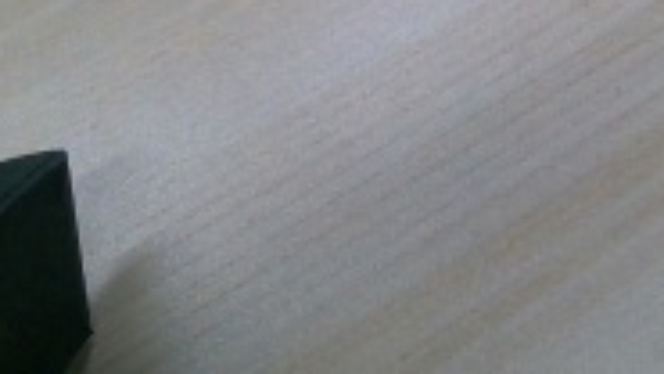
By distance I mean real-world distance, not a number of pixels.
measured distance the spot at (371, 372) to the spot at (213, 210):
0.039 meters
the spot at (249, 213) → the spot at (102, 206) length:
0.027 meters
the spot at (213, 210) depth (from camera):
0.139 meters
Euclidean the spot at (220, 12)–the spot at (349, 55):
0.028 meters
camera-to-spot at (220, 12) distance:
0.156 meters
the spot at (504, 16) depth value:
0.152 meters
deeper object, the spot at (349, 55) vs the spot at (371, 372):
The spot at (349, 55)
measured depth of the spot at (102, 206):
0.142 meters
